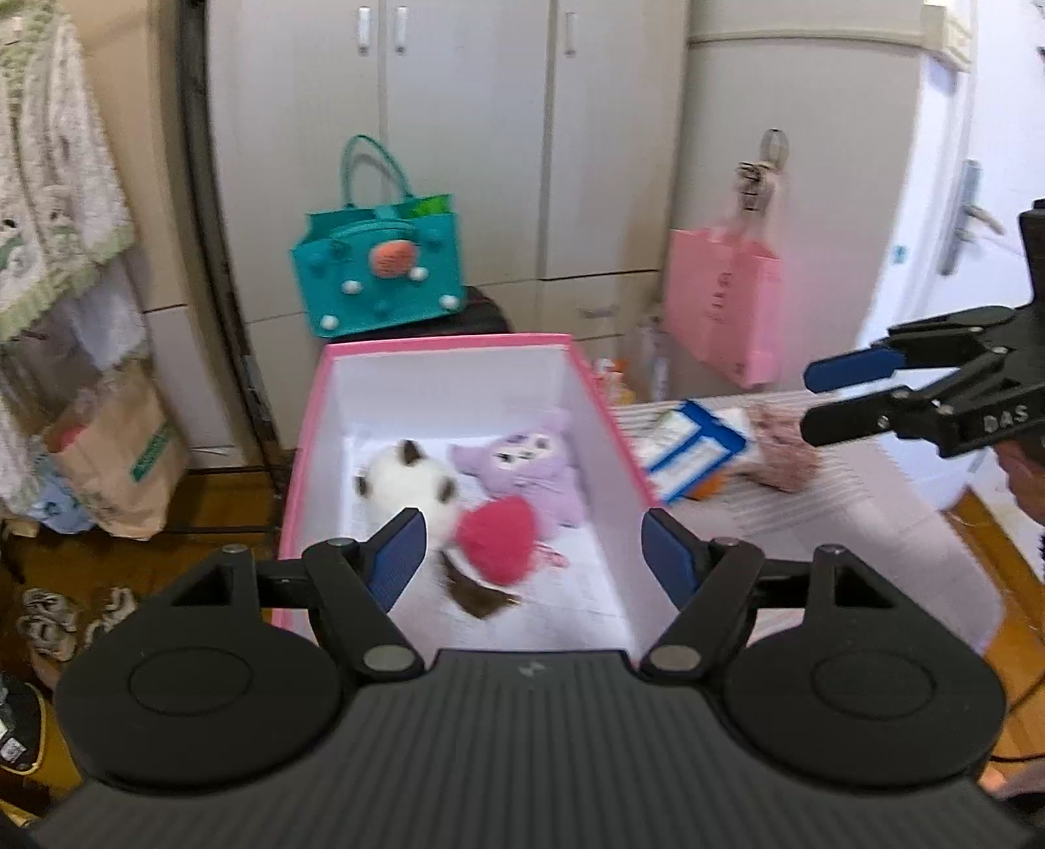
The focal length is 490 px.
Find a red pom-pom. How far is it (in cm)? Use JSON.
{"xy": [495, 535], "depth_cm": 33.2}
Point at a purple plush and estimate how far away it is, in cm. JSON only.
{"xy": [531, 467], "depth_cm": 38.9}
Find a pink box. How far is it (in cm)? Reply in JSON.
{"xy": [437, 393], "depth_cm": 42.5}
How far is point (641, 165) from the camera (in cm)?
107.2
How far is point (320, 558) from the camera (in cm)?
9.4
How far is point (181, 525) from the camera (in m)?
1.09
